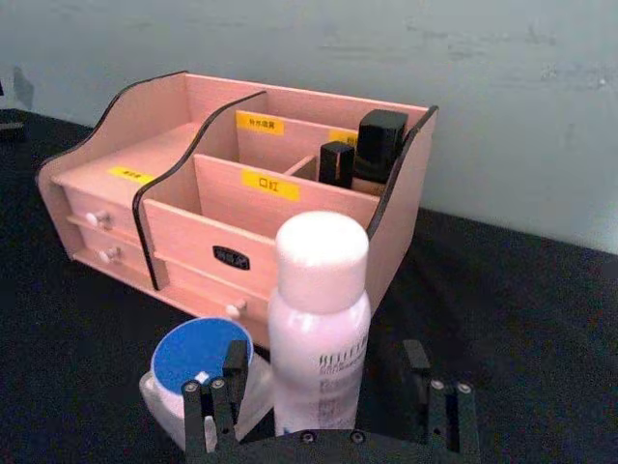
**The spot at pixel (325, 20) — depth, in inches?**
16.0 in

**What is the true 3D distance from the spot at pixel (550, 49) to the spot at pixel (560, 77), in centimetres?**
2.6 cm

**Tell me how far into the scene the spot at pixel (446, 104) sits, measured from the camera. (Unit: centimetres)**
39.4 cm

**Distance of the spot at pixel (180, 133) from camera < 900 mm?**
yep

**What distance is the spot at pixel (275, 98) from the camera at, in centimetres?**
37.3 cm

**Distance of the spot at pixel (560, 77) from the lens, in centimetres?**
33.9 cm

